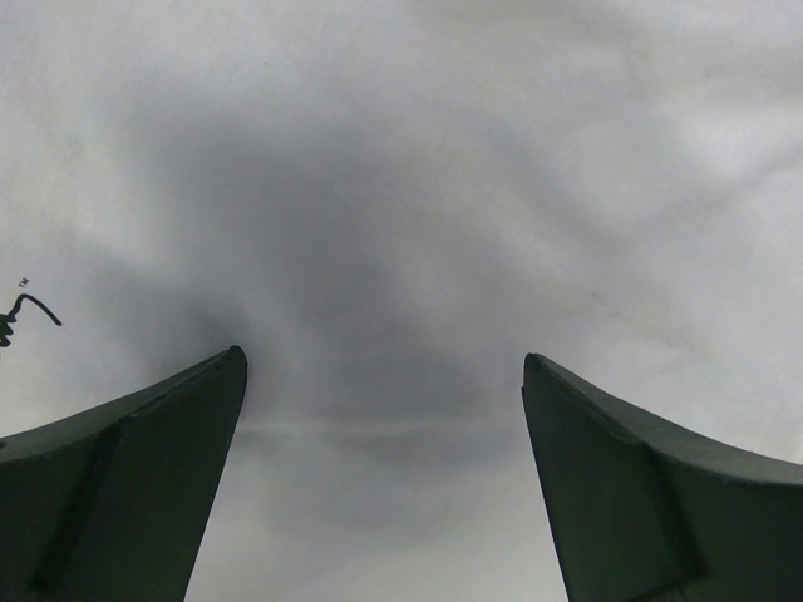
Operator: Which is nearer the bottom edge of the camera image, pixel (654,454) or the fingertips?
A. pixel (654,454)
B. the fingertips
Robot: A
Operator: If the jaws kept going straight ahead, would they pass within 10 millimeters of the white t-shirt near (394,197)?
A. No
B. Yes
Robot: A
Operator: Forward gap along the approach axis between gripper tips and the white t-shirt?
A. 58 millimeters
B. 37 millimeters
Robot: B
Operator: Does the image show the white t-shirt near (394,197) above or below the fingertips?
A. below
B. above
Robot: B
